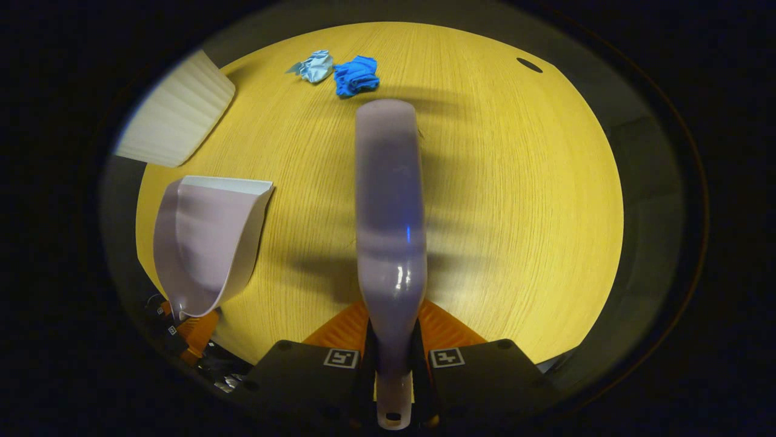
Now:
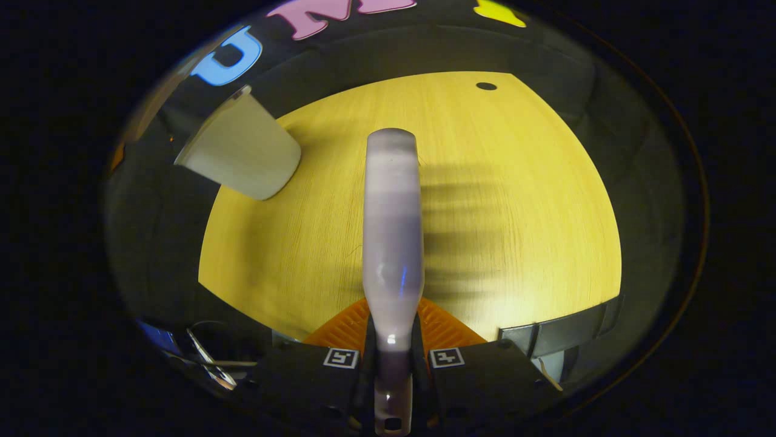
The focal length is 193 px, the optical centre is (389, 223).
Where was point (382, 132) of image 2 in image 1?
moved
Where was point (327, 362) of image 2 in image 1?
on the gripper
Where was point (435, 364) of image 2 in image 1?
on the gripper
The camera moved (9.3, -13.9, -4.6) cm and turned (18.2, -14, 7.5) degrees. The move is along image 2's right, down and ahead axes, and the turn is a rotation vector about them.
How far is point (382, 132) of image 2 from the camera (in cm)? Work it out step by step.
In image 1: it moved, so can't triangulate
Depth: about 11.3 cm
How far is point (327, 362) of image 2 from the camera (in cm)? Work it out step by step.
In image 1: it moves with the camera, so can't triangulate
Depth: about 5.8 cm
